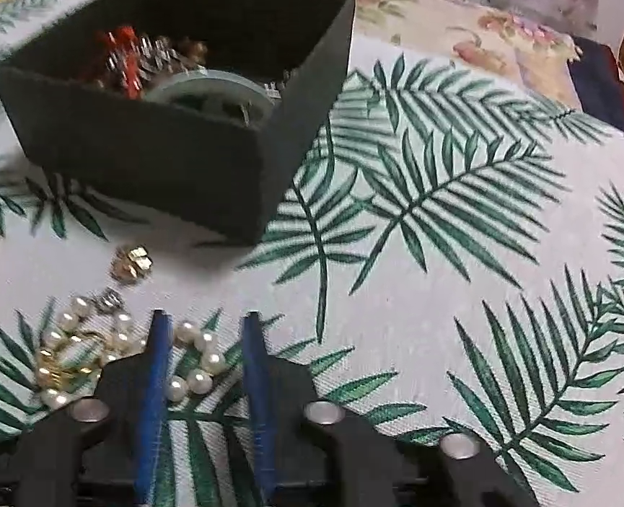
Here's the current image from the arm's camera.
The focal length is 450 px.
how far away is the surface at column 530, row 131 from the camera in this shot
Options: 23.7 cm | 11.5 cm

23.7 cm

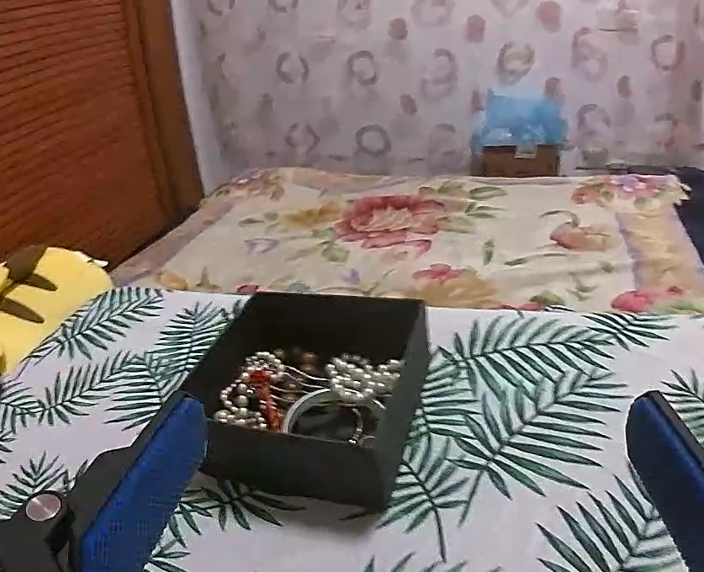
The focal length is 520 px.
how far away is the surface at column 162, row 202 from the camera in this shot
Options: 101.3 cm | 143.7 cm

143.7 cm

